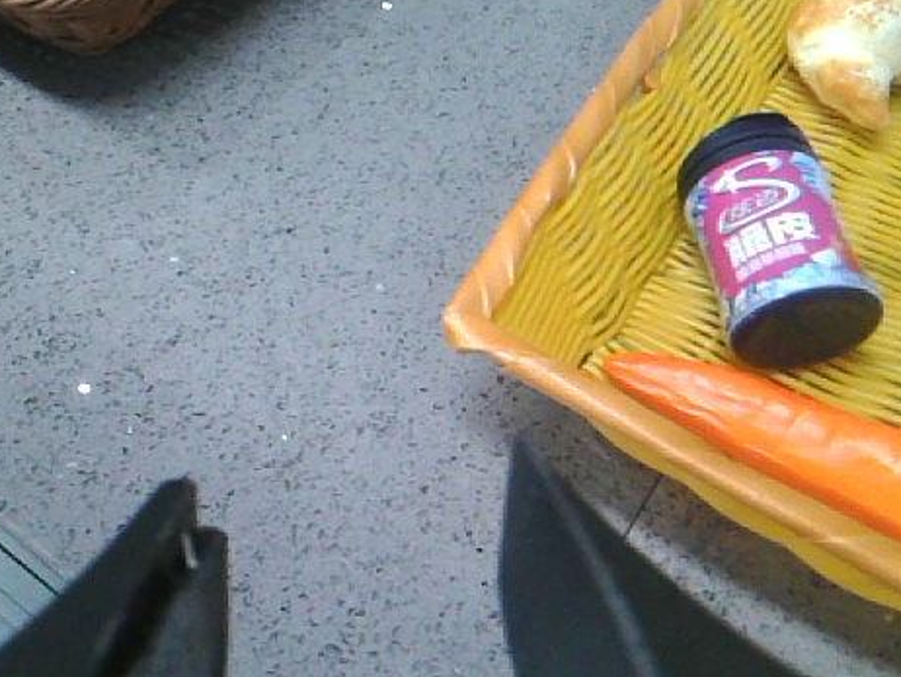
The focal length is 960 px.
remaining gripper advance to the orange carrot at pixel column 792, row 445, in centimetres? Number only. 15.5
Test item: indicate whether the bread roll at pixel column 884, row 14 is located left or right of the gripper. right
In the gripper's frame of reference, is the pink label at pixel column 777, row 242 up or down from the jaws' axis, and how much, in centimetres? 2.7 down
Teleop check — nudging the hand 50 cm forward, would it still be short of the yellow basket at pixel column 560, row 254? Nope
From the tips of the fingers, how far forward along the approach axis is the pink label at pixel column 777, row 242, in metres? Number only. 0.199
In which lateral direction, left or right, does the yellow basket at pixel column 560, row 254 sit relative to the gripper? right
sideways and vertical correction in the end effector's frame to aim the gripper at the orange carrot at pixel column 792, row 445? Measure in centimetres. 13.0 to the right and 7.6 down
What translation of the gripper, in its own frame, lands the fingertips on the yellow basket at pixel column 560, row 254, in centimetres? 6.7 to the right, 3.0 down and 19.6 forward
